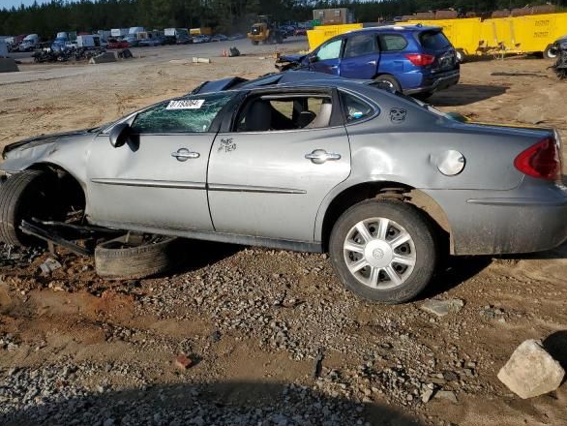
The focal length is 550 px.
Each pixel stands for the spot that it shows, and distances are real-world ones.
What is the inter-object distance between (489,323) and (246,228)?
1793mm

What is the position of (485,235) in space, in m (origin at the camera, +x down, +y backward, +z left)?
(0.14, -3.53, -1.29)

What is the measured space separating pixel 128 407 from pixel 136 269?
61.7 inches

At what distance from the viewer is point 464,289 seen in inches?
157

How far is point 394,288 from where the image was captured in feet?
12.2

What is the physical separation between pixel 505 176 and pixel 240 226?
1867 mm

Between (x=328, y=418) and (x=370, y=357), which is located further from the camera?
(x=370, y=357)

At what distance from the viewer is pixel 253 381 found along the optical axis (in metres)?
3.08

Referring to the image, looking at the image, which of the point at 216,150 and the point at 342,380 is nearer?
the point at 342,380

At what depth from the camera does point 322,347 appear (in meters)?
3.38

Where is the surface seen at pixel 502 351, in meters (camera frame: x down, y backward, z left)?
(0.81, -3.24, -1.28)

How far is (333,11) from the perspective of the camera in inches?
1587

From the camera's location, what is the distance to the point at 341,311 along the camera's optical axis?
12.4 ft

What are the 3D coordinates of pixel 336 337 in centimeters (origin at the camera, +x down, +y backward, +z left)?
(78, -348, -33)

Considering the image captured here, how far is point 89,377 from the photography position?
3.19 metres

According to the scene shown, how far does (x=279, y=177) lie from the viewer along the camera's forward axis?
389 cm

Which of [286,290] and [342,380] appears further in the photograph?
[286,290]

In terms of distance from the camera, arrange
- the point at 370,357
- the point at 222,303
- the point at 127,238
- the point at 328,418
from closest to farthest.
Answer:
1. the point at 328,418
2. the point at 370,357
3. the point at 222,303
4. the point at 127,238

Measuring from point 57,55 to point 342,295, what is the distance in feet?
151

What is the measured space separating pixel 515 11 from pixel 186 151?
1000 inches

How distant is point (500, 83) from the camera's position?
15.6 m

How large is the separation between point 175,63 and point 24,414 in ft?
104

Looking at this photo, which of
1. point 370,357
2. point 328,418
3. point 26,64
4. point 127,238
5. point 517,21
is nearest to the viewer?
point 328,418
